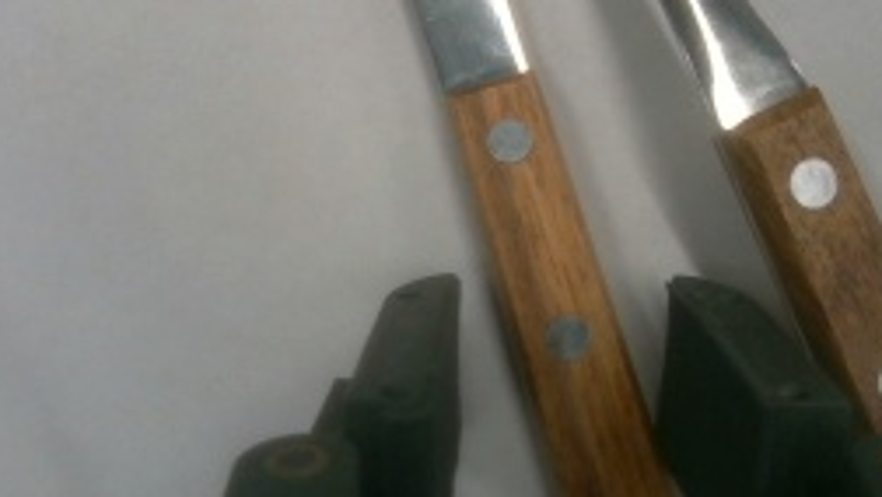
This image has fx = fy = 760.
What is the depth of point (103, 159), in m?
0.114
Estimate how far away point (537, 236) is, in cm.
9.1
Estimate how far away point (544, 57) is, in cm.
11.5
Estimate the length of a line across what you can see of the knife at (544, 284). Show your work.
Physical size ≈ 1.2 cm
Endpoints: (503, 298), (596, 268)
Size in pixels = √((596 - 503)² + (298 - 268)²) = 98 px
